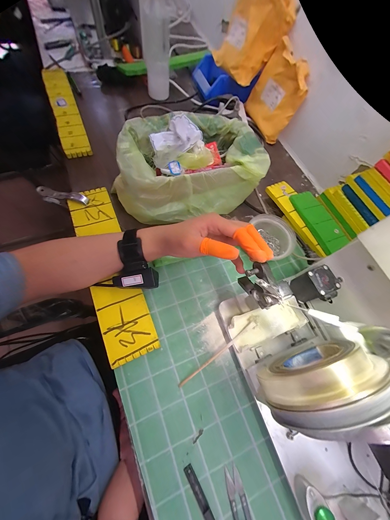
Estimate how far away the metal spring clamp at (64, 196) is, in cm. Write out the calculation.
Endpoints: (36, 191), (89, 201)
True size ≈ 11.6 cm
Size in the image = √((89 − 36)² + (201 − 191)²) = 54 px
Focal length ≈ 200 px
Depth = focal length × true size / size in the image = 200 × 11.6 / 54 = 43.0 cm
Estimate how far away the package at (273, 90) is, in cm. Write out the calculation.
Endpoints: (287, 36), (270, 144)
True size ≈ 29.5 cm
Size in the image = √((287 − 270)² + (144 − 36)²) = 109 px
Depth = focal length × true size / size in the image = 200 × 29.5 / 109 = 54.1 cm
